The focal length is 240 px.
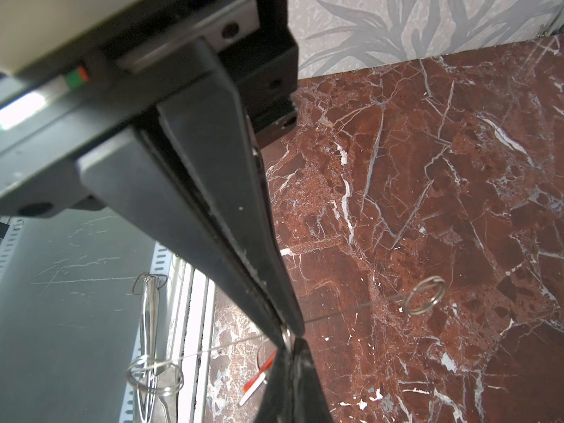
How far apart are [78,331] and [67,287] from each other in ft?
0.291

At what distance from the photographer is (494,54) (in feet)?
1.584

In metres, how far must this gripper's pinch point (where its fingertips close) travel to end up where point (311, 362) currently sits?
0.018

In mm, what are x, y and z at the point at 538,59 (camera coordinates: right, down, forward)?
(508, -281, 457)

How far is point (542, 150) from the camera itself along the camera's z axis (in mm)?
387

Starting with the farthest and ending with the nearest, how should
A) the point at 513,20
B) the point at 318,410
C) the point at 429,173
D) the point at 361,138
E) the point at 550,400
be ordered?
the point at 513,20 > the point at 361,138 > the point at 429,173 > the point at 550,400 > the point at 318,410

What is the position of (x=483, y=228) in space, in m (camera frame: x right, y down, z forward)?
(0.314, 0.024, 0.360)

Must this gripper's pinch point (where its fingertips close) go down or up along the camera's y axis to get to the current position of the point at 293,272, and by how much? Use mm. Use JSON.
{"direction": "down", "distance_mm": 43}

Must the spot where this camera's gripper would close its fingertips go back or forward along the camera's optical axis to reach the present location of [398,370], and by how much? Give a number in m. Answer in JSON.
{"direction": "forward", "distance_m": 0.219}

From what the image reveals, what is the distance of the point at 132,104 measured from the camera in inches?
2.44

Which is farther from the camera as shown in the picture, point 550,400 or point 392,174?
point 392,174

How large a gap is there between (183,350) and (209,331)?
0.162ft

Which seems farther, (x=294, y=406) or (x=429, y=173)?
(x=429, y=173)

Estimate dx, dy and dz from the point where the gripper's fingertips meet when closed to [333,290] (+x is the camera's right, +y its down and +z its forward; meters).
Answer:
(0.079, 0.065, 0.275)

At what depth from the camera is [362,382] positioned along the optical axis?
31.6cm

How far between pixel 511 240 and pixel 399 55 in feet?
1.525

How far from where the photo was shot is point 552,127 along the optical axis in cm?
39.8

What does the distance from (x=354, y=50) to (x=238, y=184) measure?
0.646 metres

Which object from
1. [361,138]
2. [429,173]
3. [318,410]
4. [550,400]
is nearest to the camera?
[318,410]

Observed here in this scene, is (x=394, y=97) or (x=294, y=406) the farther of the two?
(x=394, y=97)

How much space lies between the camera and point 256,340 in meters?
0.364

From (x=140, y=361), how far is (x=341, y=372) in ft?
1.017

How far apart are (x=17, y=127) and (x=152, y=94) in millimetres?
35

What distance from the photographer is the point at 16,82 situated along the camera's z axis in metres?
0.065

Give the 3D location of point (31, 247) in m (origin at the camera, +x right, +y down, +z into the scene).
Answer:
(-0.527, 0.072, 0.519)

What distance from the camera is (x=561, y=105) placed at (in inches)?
16.20

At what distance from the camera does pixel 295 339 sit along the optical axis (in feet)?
0.288
